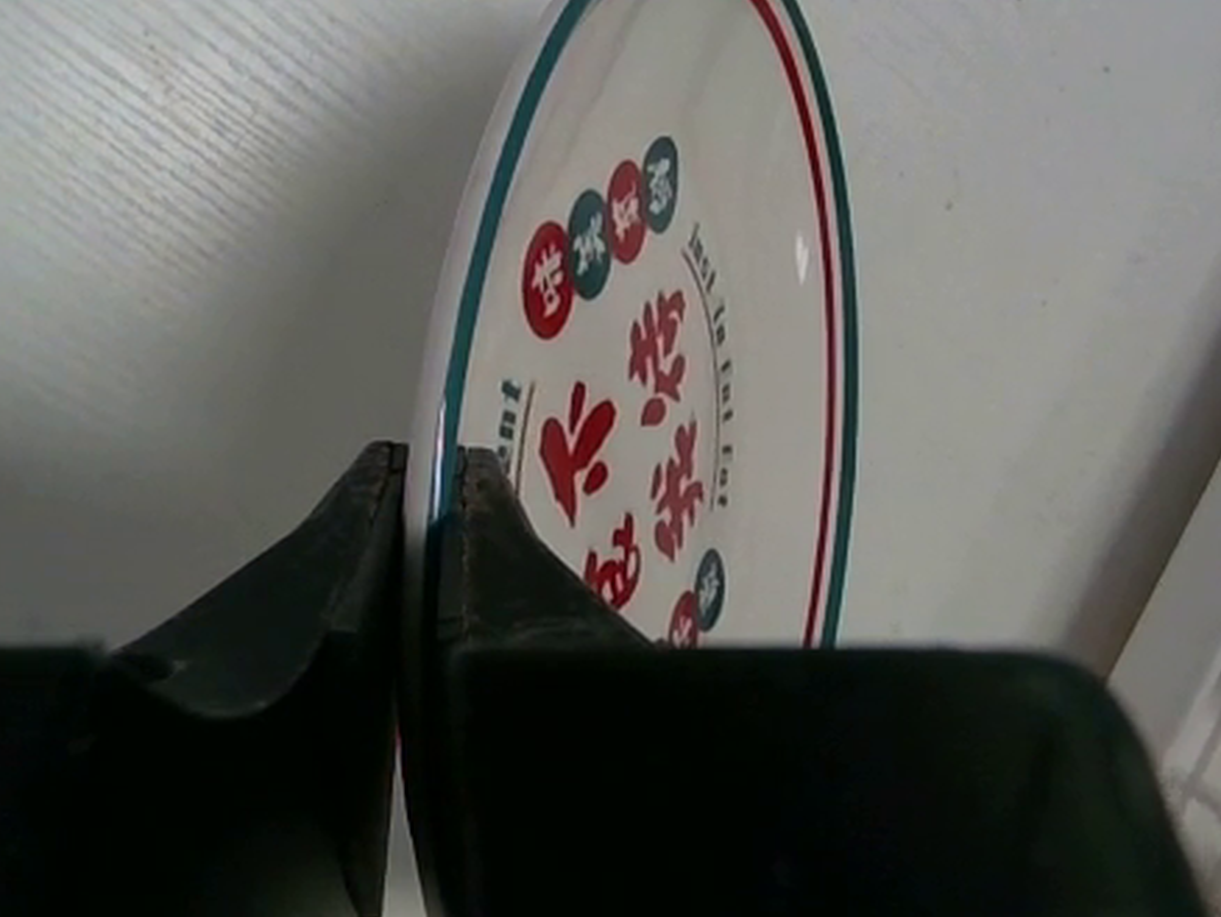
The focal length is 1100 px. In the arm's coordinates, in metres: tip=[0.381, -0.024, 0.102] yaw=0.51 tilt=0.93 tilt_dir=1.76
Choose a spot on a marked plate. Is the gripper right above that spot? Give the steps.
Marked plate: pixel (673, 310)
Going straight down, the gripper lands at: (288, 419)
Error right in the image ≈ 0.056 m
Error up in the image ≈ 0.022 m
Image right, in the arm's axes = (cos(yaw), sin(yaw)) = (cos(0.51), sin(0.51)) = (0.873, 0.488)
Image up, in the arm's axes = (-sin(yaw), cos(yaw)) = (-0.488, 0.873)
Move = error right × image right + error up × image up = 0.056 × (0.873, 0.488) + 0.022 × (-0.488, 0.873) = (0.038, 0.047) m
Goal = tip + move = (0.381, -0.024) + (0.038, 0.047) = (0.419, 0.023) m
Length of the move = √(0.038² + 0.047²) = 0.060 m
Lined up (within 0.02 m)? 0.060 ≥ 0.02, so no
